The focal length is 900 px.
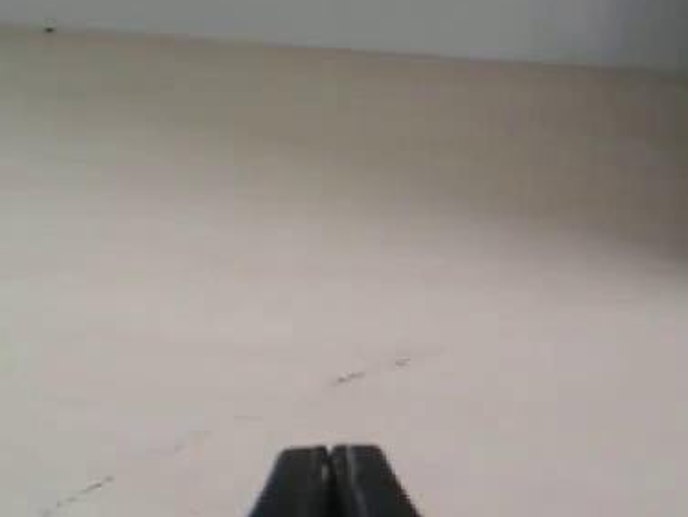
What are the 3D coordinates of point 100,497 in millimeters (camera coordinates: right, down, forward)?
(-87, 86, 322)

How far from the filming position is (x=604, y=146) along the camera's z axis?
22.32 inches

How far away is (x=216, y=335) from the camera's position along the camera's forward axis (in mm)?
398

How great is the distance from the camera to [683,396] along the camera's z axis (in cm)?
38.7

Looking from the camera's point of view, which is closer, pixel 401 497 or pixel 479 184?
pixel 401 497

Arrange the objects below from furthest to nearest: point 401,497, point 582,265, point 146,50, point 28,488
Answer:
point 146,50
point 582,265
point 28,488
point 401,497

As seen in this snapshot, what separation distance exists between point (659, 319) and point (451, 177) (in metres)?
0.149

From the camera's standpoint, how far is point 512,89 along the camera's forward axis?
62.8 centimetres

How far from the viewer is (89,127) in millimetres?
542

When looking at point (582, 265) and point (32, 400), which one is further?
point (582, 265)

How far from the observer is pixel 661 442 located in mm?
364

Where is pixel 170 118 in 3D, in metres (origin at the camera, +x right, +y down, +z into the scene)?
(-0.108, -0.087, 0.560)

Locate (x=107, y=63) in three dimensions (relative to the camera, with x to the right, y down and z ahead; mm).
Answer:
(-162, -133, 618)

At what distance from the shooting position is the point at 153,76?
607 mm

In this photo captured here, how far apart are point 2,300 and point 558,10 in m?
0.426

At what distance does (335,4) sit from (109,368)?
14.16 inches

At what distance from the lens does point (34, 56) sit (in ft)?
2.027

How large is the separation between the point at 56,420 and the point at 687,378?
0.869 feet

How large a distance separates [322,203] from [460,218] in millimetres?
75

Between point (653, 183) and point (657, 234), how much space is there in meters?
0.057

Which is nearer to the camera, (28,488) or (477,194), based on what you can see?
(28,488)

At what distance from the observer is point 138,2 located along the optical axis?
64.5 centimetres

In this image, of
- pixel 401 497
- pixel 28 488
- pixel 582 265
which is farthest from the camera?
pixel 582 265
